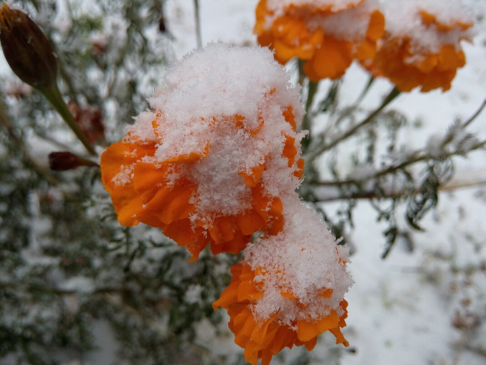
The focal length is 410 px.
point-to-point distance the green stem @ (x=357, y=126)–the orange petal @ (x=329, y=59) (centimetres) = 4.1
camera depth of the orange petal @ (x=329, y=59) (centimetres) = 9.8
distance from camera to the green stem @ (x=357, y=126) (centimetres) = 13.4
